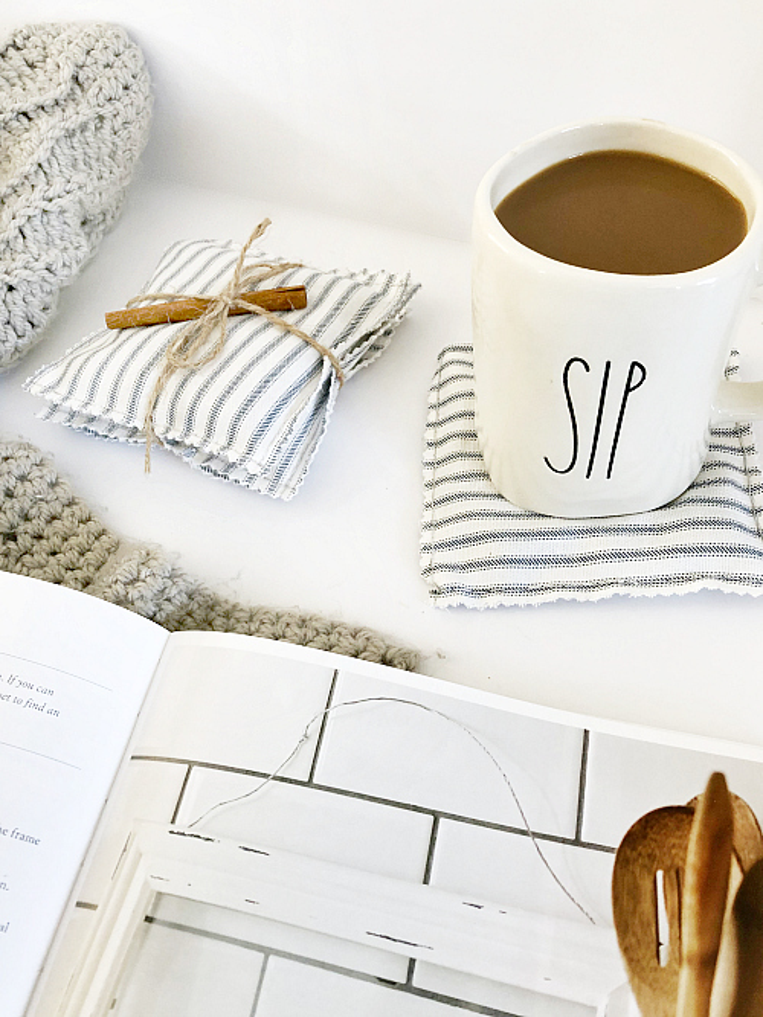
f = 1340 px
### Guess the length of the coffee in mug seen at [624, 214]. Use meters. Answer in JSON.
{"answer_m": 0.073}

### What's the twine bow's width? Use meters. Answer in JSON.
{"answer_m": 0.064}

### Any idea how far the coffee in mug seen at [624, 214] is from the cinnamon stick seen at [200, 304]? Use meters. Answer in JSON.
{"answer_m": 0.168}

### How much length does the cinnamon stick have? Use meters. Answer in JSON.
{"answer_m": 0.074}

